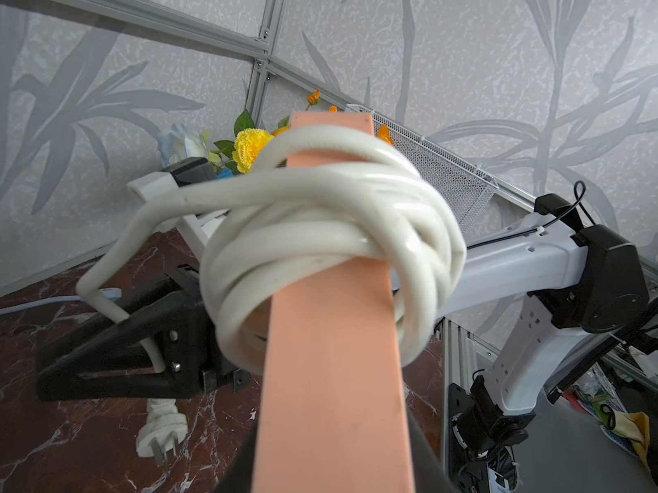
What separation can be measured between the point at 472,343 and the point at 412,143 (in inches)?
20.95

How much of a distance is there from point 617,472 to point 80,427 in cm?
101.3

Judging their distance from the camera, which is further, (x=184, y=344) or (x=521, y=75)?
(x=521, y=75)

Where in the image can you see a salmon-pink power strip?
(328, 362)

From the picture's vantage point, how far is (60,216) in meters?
0.475

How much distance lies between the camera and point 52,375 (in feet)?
0.492

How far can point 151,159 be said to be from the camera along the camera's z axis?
583mm

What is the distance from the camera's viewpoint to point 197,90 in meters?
0.599

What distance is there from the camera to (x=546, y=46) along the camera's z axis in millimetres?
515

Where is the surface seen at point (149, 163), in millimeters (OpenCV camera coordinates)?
(-373, -162, 583)

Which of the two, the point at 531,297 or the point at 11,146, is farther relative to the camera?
the point at 11,146

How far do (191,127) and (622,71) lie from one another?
0.862 meters

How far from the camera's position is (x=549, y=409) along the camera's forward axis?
0.670 meters

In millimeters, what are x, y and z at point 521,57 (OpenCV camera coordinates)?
(382, -351, 534)

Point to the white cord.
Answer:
(328, 239)

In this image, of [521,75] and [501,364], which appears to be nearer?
[501,364]

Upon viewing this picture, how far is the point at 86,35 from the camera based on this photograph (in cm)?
39.4

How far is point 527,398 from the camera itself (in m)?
0.399

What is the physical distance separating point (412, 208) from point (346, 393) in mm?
46
